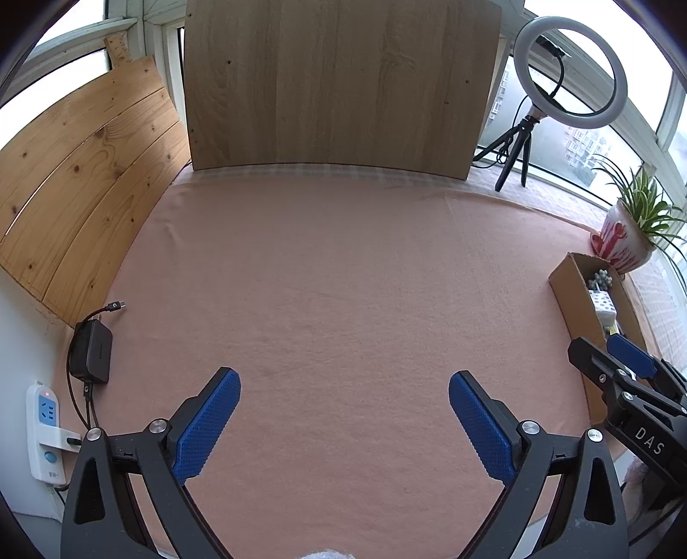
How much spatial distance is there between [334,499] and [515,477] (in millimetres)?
187

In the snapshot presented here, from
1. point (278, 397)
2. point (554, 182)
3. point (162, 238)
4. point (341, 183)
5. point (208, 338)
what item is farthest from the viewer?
point (554, 182)

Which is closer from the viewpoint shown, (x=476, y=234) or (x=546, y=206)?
(x=476, y=234)

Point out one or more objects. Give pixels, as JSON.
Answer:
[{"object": "power strip", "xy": [43, 430]}, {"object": "box", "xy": [578, 301]}]

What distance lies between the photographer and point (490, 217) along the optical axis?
15.92 inches

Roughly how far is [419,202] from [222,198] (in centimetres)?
31.5

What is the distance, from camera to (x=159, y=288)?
0.266 metres

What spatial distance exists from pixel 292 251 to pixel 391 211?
163 mm

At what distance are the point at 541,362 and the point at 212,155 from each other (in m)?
0.620

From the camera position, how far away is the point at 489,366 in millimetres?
253

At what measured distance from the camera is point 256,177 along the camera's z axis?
0.403 m

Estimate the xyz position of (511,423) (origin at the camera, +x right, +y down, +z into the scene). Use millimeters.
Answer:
(55, 43, 66)

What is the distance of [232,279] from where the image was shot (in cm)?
28.5

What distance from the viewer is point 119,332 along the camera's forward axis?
0.227m

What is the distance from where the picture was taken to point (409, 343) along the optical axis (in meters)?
0.262

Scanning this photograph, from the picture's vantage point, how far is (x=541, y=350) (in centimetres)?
26.8

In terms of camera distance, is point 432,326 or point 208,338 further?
point 432,326

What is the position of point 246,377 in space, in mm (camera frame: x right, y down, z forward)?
(-92, 79, 226)
